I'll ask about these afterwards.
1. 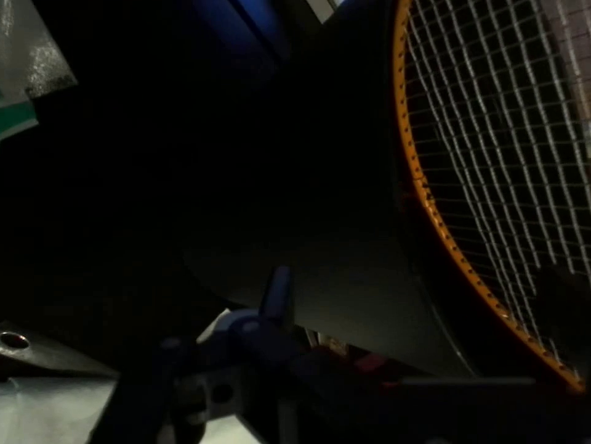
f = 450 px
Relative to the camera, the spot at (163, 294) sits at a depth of 15.3 in.
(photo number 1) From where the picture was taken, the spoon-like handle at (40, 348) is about 12.8 in away.
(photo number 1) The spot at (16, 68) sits 6.6 in from the camera.
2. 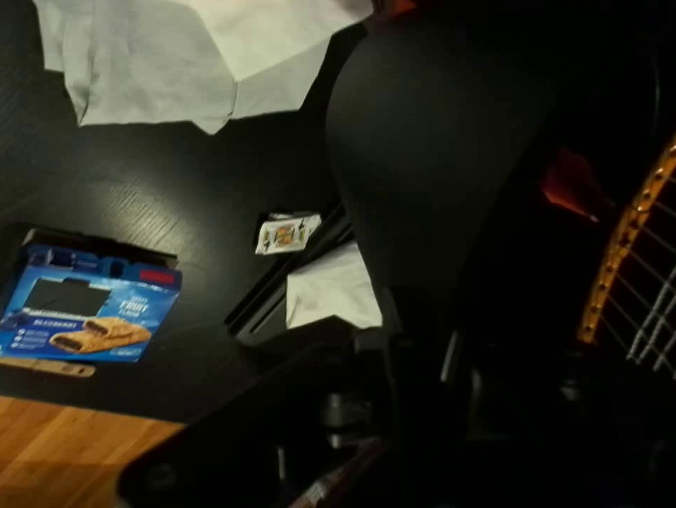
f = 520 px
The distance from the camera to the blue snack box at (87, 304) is 25.0 in.
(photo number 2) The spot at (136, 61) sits 20.0 in from the camera.
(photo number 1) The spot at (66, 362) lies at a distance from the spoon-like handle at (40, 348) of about 0.8 in.
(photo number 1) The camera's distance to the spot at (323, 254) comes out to 9.2 in.
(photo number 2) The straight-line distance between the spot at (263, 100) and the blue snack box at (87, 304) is 13.1 in.
